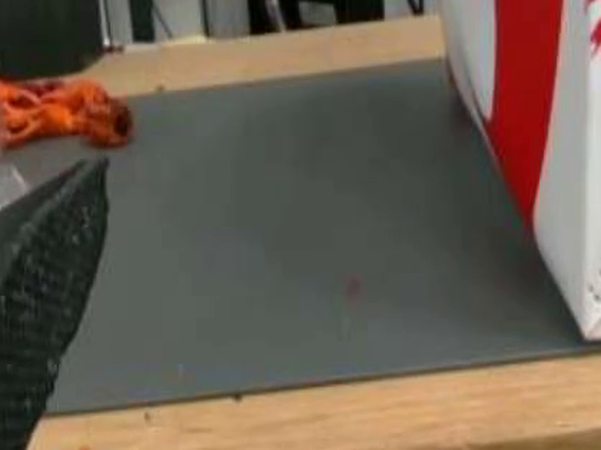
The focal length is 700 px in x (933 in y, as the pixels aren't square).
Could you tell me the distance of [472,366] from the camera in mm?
226

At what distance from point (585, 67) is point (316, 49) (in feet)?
1.696

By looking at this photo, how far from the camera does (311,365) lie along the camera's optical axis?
0.239 m

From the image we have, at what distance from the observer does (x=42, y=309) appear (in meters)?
0.100

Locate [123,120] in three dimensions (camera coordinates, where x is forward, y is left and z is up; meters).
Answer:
(0.480, 0.122, 0.055)

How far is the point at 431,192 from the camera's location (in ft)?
1.140

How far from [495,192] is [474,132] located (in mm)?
84

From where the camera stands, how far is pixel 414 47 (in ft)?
2.141

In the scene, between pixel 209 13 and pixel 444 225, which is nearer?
pixel 444 225

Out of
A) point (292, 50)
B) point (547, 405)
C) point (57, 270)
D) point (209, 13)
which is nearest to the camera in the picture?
point (57, 270)

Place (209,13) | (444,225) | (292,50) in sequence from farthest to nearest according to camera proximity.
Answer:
(209,13)
(292,50)
(444,225)

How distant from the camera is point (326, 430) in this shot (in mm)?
212

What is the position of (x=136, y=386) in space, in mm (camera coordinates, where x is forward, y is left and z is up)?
(244, 56, -41)

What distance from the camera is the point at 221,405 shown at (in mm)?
230

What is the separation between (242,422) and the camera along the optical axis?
0.222m

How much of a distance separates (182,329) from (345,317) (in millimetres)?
62

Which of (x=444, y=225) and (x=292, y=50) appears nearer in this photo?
(x=444, y=225)

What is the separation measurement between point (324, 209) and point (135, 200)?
0.111 metres

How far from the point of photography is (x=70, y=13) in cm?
73.5

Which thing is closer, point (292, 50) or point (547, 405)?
point (547, 405)

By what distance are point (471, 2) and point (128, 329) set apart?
171 mm

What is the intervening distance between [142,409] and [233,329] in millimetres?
44

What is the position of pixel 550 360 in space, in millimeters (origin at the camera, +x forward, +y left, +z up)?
(222, -80, -33)
